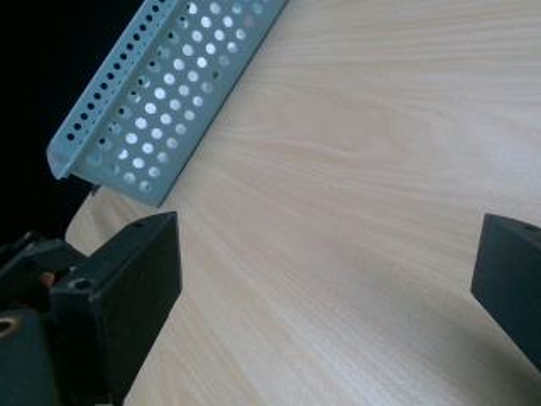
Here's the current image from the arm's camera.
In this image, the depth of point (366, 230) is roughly 16.6 cm.
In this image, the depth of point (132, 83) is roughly 30.5 cm.
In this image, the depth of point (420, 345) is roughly 12.5 cm.
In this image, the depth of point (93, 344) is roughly 6.3 cm.
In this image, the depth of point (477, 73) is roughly 16.2 cm.
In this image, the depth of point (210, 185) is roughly 29.8 cm.
